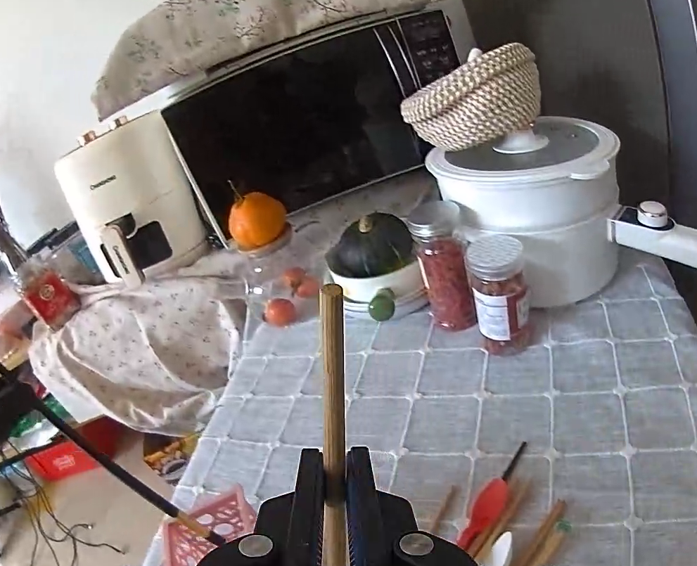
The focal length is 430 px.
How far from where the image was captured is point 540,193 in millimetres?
387

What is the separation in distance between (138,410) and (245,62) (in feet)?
2.119

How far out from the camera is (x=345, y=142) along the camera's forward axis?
637mm

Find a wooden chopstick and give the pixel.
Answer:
[333,377]

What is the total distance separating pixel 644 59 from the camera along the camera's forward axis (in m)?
0.408

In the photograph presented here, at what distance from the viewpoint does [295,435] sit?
444 millimetres

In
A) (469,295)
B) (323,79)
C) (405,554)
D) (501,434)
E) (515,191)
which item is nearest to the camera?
(405,554)

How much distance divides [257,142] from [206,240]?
23.7 cm

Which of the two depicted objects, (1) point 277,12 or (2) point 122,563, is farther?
(2) point 122,563

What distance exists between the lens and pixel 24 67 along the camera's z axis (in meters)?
0.699

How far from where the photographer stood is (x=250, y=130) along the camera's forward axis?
0.596 m

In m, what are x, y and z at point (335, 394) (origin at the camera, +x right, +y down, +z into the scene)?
(-0.004, 0.032, 0.121)

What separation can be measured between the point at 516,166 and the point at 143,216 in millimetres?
577

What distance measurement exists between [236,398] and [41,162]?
0.787 meters

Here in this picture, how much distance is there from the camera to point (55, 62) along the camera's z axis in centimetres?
71.7

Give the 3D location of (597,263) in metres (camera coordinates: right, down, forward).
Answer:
(0.279, -0.031, 0.432)

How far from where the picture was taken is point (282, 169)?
25.04 inches

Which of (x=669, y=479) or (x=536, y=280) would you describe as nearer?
(x=669, y=479)

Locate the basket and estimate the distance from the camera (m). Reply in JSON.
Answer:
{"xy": [212, 524], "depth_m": 0.286}
